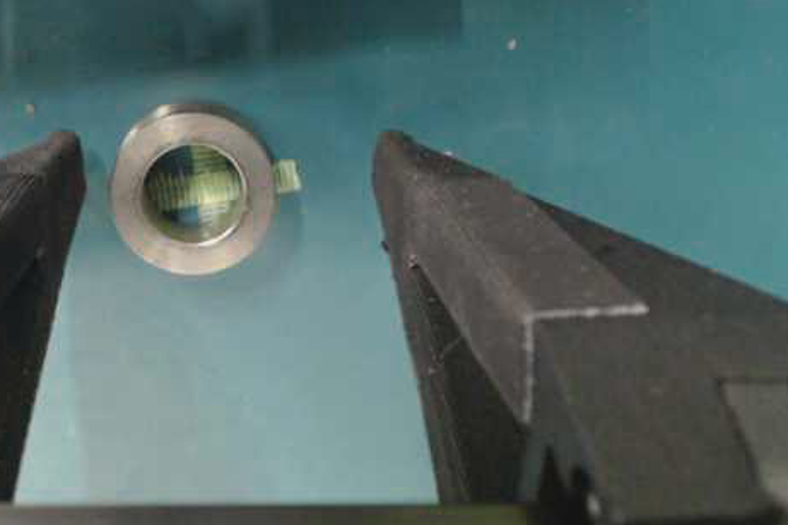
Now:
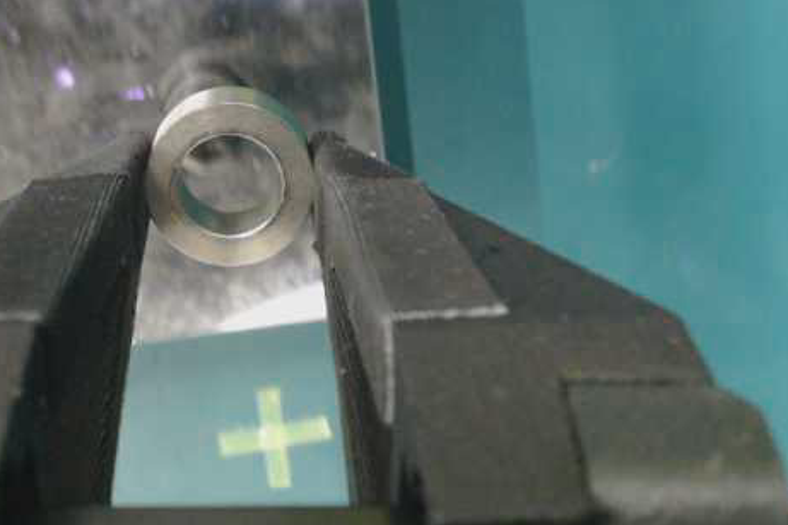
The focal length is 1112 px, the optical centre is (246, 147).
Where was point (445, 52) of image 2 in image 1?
out of view
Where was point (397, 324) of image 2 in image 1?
on the gripper
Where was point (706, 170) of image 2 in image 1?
out of view
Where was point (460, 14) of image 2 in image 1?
out of view
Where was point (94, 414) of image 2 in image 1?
on the gripper
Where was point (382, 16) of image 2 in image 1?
out of view
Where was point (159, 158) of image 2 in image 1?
moved
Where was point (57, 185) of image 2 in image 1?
on the gripper
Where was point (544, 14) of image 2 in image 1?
out of view
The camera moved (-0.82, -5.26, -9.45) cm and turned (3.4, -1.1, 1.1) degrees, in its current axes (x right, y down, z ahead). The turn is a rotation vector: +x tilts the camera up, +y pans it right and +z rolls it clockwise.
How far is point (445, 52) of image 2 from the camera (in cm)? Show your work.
Same point in image 1: out of view, so can't triangulate
Estimated depth ≈ 25.3 cm
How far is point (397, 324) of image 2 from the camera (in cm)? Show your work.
Same point in image 1: it moves with the camera, so can't triangulate
Estimated depth ≈ 9.2 cm
